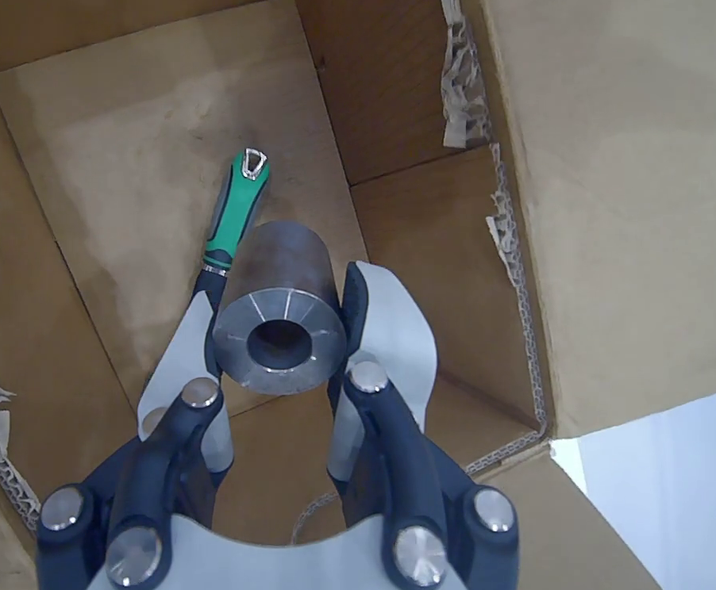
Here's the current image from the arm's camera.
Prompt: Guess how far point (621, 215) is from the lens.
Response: Around 7.1 inches.

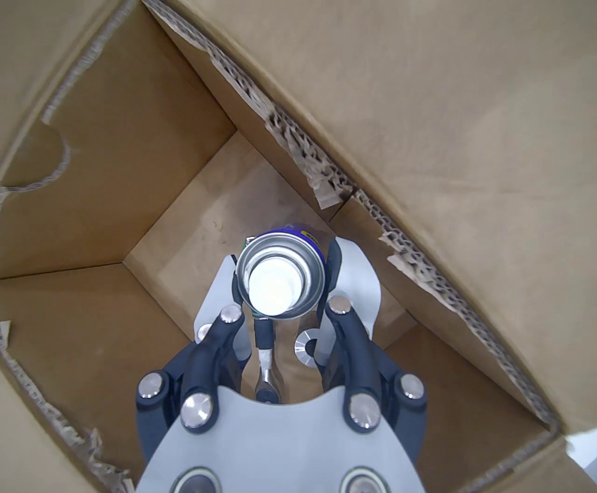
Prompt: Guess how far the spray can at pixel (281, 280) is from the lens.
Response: Around 3.8 inches.

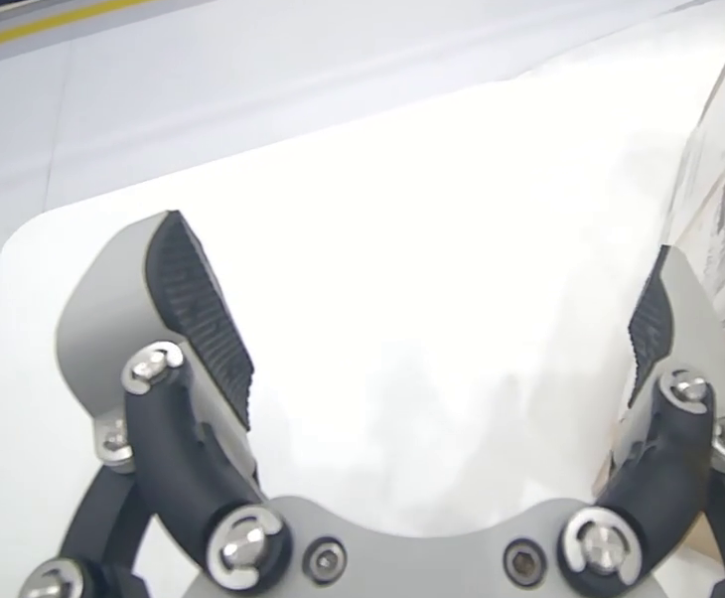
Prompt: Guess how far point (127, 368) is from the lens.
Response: Around 3.4 inches.

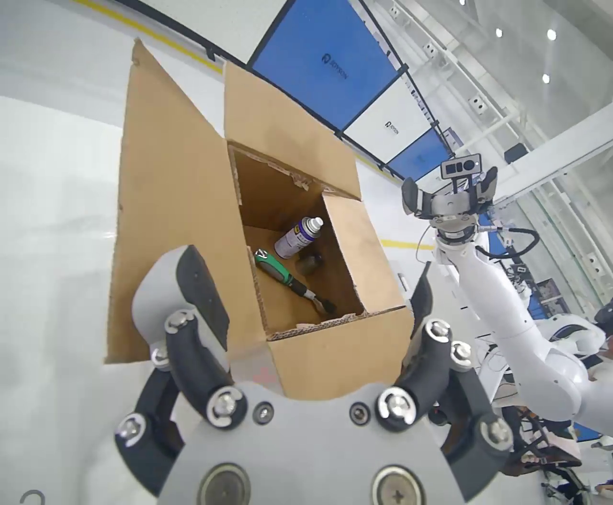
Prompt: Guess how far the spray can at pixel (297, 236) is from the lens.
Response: Around 16.1 inches.

